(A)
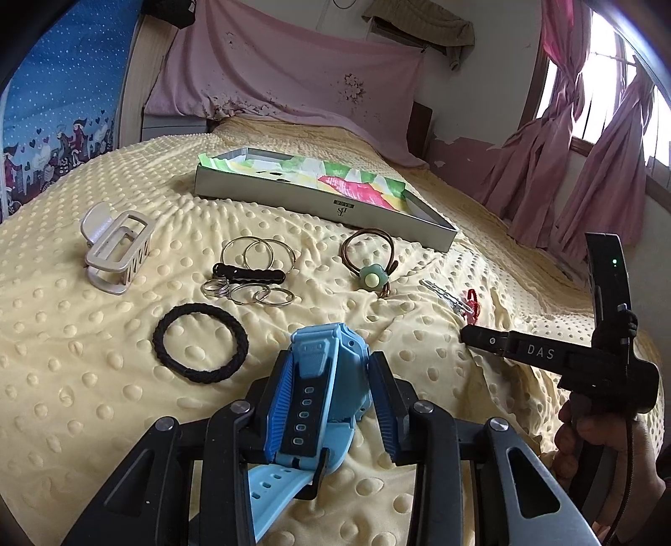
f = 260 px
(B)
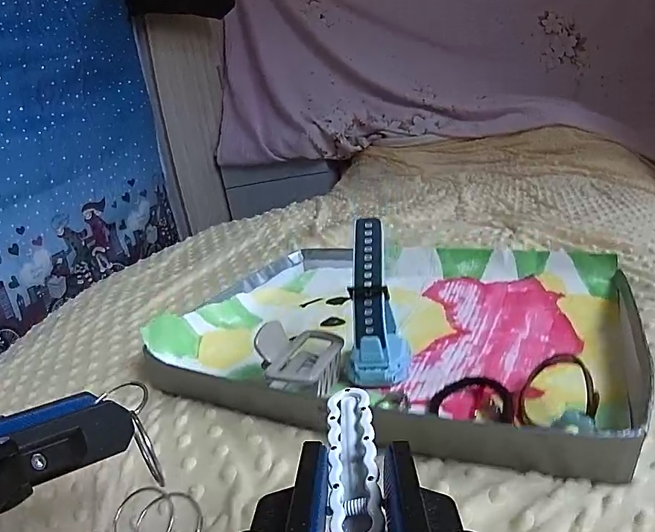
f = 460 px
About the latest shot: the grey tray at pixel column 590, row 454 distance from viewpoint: 173 mm
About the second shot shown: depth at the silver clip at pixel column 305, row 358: 283 mm
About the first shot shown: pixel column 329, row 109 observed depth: 1363 mm
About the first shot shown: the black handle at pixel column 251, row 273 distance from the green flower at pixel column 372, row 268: 95 mm
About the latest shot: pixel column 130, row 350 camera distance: 401 mm
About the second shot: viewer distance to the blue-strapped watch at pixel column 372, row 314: 277 mm
